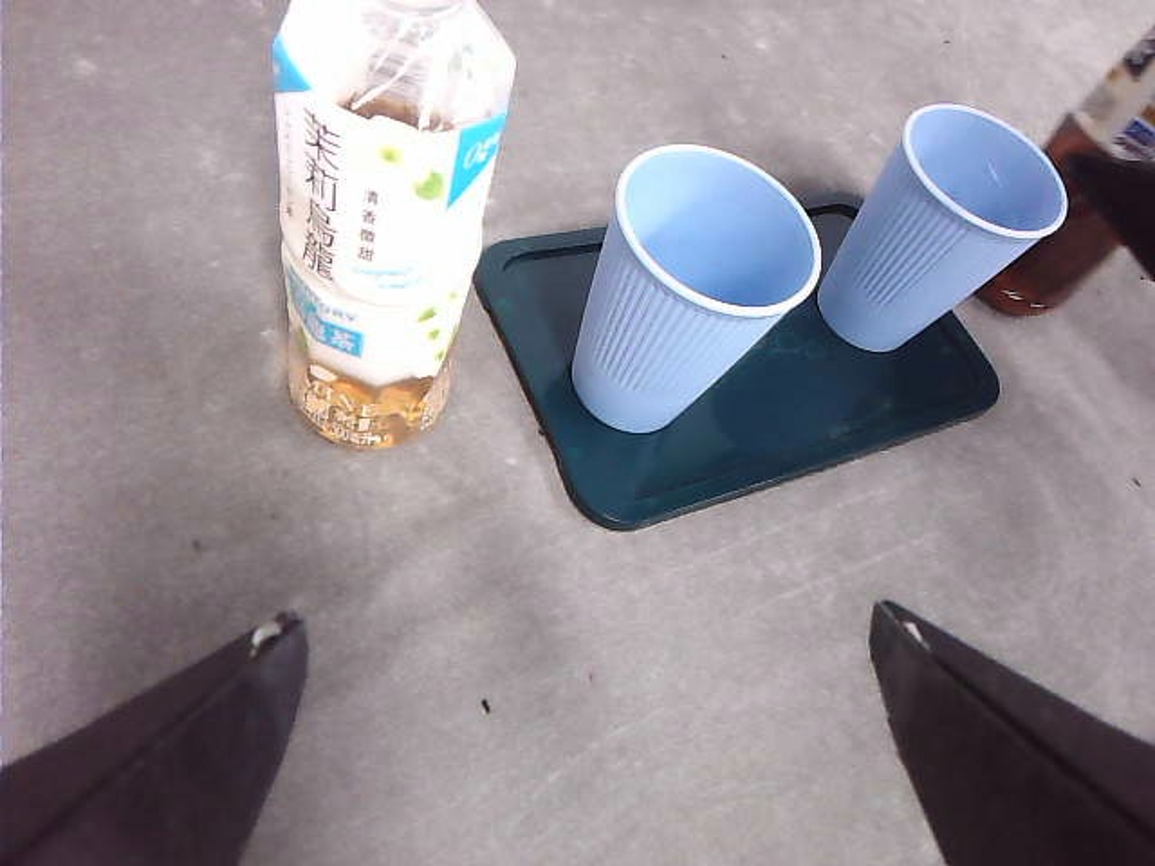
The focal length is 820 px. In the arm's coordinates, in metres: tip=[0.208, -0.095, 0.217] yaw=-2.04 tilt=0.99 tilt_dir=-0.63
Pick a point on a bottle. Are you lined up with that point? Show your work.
Bottle: at (394, 89)
Where the gripper would land, going straight down: (460, 847)
Error right in the image ≈ -0.048 m
Error up in the image ≈ 0.146 m
Image right, in the arm's axes = (cos(yaw), sin(yaw)) = (cos(-2.04), sin(-2.04)) = (-0.452, -0.892)
Image up, in the arm's axes = (-sin(yaw), cos(yaw)) = (0.892, -0.452)
Move = error right × image right + error up × image up = -0.048 × (-0.452, -0.892) + 0.146 × (0.892, -0.452) = (0.152, -0.023) m
Goal = tip + move = (0.208, -0.095) + (0.152, -0.023) = (0.360, -0.118) m
Distance to move = √(0.152² + (-0.023)²) = 0.154 m
Lined up (within 0.02 m)? 0.154 ≥ 0.02, so no
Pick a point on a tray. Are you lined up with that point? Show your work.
Tray: at (807, 405)
Where the gripper would land, going straight down: (460, 847)
Error right in the image ≈ 0.159 m
Error up in the image ≈ 0.207 m
Image right, in the arm's axes = (cos(yaw), sin(yaw)) = (cos(-2.04), sin(-2.04)) = (-0.452, -0.892)
Image up, in the arm's axes = (-sin(yaw), cos(yaw)) = (0.892, -0.452)
Move = error right × image right + error up × image up = 0.159 × (-0.452, -0.892) + 0.207 × (0.892, -0.452) = (0.113, -0.235) m
Goal = tip + move = (0.208, -0.095) + (0.113, -0.235) = (0.321, -0.330) m
Distance to move = √(0.113² + (-0.235)²) = 0.261 m
Lined up (within 0.02 m)? 0.261 ≥ 0.02, so no
